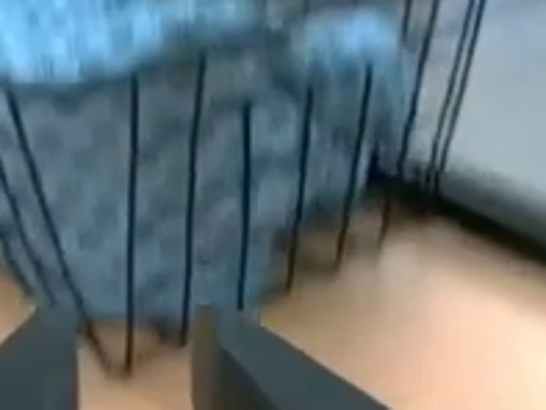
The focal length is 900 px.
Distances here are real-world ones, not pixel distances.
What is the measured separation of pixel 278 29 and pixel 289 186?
2.77 inches

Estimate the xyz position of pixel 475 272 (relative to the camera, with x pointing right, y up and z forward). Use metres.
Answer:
(0.075, -0.027, 0.383)

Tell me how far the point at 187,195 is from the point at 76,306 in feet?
0.21

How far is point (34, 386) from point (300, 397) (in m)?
0.02

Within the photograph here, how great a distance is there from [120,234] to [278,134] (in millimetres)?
64

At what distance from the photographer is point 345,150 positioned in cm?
35.4

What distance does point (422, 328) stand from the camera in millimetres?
352

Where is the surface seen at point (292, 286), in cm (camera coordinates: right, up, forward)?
(0.6, -3.2, 36.9)

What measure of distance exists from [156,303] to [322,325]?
0.06 m

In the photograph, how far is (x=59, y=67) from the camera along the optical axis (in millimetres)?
280

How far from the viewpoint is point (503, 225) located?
0.40 m

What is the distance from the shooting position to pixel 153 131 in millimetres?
281

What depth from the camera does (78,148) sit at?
283 mm

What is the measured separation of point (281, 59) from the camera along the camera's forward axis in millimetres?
301

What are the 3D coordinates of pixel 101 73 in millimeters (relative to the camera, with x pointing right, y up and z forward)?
(-49, 38, 255)

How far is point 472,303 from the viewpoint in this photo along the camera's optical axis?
1.198 feet

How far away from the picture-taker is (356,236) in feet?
1.31
